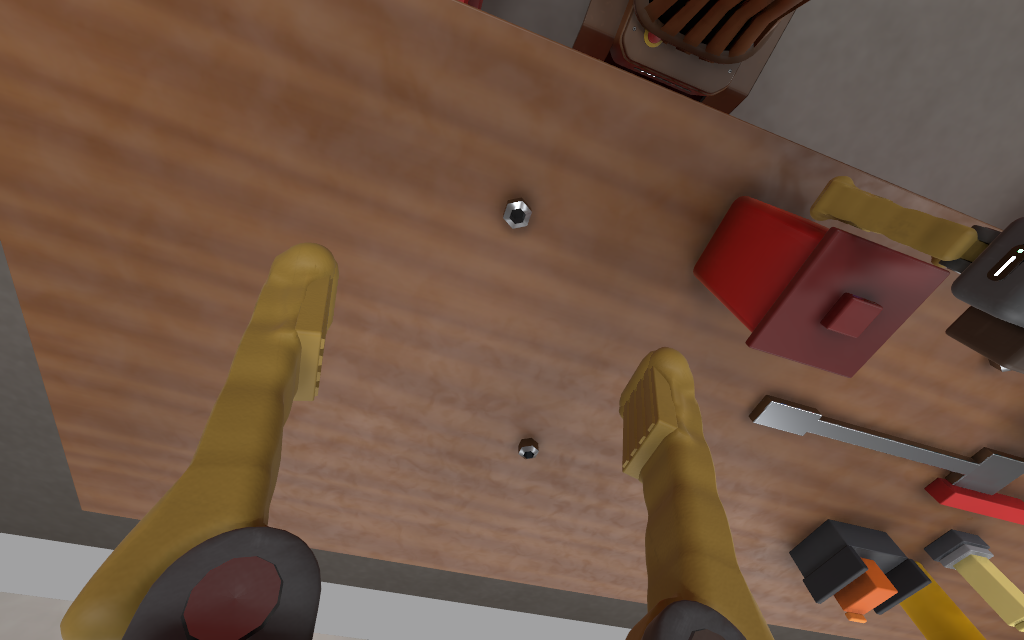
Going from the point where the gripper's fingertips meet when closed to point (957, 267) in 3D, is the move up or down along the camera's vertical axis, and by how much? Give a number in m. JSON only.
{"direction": "up", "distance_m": 0.033}

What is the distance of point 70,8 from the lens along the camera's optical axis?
0.311 meters

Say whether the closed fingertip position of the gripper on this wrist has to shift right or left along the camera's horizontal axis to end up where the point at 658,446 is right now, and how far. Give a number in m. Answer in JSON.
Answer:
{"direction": "right", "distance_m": 0.045}

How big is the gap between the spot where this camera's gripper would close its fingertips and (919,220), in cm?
27.0

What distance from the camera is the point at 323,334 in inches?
3.67

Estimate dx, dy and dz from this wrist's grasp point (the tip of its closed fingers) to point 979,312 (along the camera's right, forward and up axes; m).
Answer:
(0.266, 0.088, 0.009)

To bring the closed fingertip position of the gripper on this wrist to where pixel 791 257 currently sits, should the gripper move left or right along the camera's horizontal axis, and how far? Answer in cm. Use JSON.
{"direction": "right", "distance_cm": 21.7}

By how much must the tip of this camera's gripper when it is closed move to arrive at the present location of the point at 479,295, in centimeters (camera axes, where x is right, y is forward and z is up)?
(-2.9, 30.4, 3.1)

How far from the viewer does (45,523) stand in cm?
205.2

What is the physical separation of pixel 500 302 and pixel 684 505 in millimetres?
367

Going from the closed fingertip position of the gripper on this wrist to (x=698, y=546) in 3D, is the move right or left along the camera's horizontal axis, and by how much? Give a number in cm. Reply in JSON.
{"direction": "right", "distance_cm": 4.2}

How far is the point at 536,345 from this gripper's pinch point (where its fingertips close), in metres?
0.341

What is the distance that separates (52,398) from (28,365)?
5.525ft

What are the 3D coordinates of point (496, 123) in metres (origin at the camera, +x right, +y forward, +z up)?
(-0.014, 0.355, 0.174)

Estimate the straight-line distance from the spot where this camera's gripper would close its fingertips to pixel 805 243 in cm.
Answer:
27.9

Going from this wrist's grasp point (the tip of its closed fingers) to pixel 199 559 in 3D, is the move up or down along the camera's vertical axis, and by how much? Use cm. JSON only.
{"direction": "down", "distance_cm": 2.4}

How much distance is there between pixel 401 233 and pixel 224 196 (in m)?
0.167

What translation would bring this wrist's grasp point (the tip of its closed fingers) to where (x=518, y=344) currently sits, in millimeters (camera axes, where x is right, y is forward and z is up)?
(14, 337, -24)

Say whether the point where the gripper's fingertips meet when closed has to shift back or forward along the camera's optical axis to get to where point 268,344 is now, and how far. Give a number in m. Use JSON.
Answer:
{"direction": "back", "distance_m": 0.052}

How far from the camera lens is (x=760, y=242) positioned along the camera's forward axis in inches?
13.34
